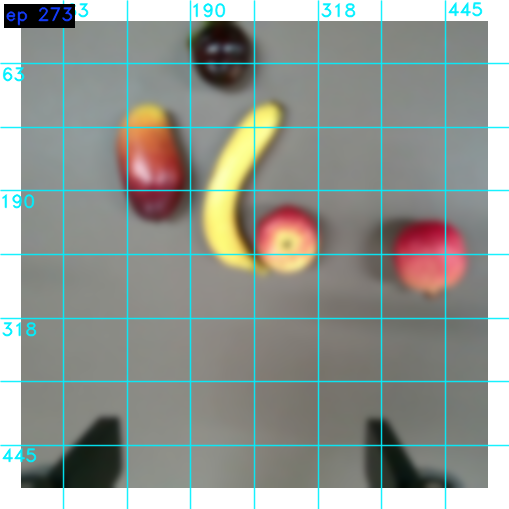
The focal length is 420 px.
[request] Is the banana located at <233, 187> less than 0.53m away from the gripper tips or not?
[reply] Yep.
